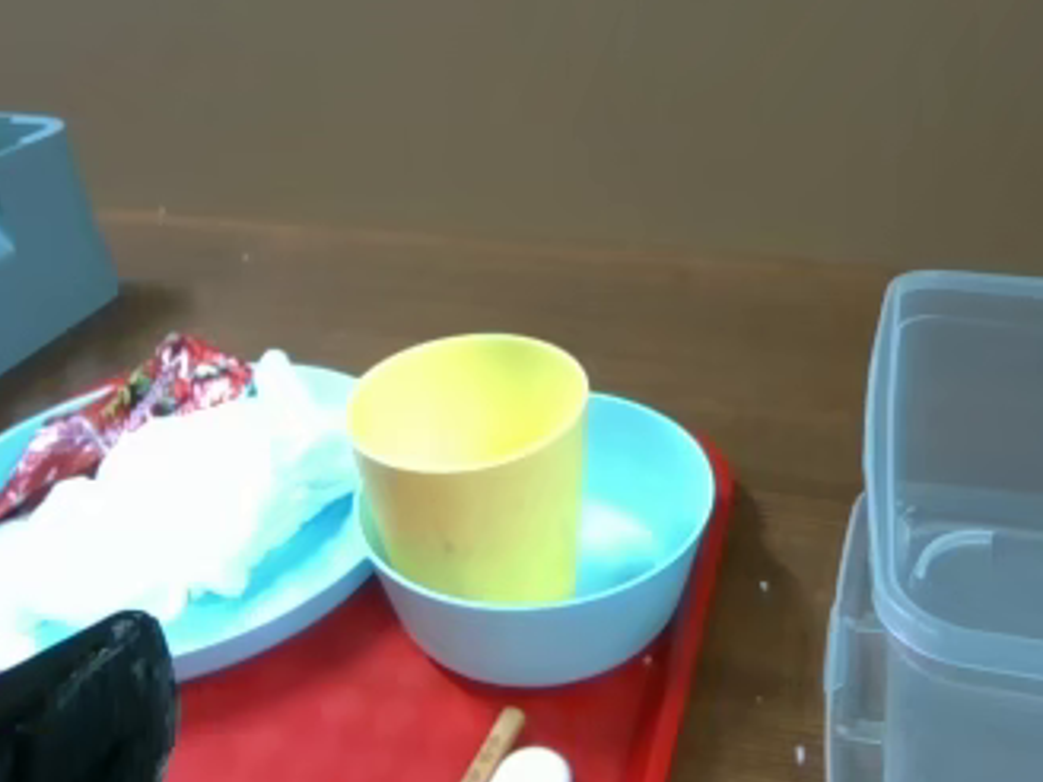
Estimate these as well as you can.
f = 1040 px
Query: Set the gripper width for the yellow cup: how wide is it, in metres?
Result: about 0.063 meters
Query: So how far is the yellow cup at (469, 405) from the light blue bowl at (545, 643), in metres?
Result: about 0.085 meters
